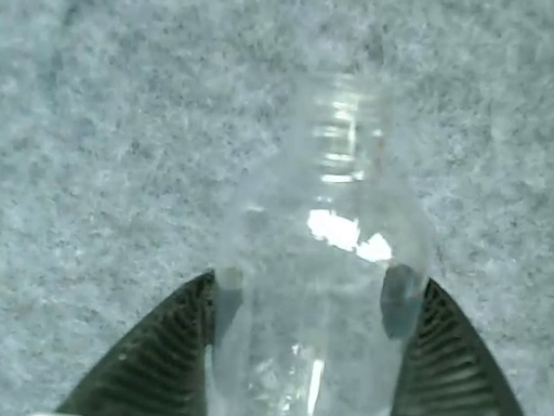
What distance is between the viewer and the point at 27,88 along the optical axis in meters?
0.135

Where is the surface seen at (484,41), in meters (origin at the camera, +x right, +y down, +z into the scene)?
(0.057, -0.046, 0.131)

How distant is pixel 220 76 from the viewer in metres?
0.134

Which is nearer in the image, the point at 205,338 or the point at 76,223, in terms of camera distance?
the point at 205,338

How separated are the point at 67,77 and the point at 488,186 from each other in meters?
0.121

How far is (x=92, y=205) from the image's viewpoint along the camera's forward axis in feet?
0.465

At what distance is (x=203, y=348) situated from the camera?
102 millimetres

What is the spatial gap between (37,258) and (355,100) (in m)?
0.101

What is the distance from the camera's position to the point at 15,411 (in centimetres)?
15.5

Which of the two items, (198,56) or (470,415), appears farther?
(198,56)

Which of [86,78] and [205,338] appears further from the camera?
[86,78]

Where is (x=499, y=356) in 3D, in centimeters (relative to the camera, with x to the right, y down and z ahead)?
(6.9, 4.6, 15.0)

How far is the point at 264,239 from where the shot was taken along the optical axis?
0.132 m

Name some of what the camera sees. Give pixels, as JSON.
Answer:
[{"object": "held bottle", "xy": [319, 254]}]

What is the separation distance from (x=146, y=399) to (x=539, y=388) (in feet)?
0.415

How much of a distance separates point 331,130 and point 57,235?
8.3 centimetres

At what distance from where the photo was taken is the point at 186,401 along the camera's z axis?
0.288 ft

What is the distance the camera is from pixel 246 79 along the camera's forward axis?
5.27 inches
